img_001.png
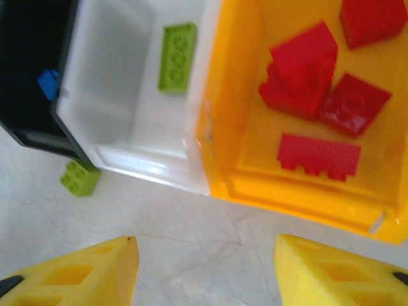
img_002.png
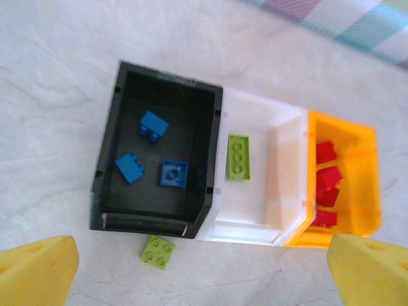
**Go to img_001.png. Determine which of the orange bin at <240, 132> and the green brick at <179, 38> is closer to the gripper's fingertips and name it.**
the orange bin

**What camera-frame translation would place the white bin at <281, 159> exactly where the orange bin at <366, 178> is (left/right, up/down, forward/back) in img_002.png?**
right: 0.124 metres; down: 0.027 metres; forward: 0.001 metres

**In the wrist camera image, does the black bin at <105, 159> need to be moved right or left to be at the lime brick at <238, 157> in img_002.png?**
right

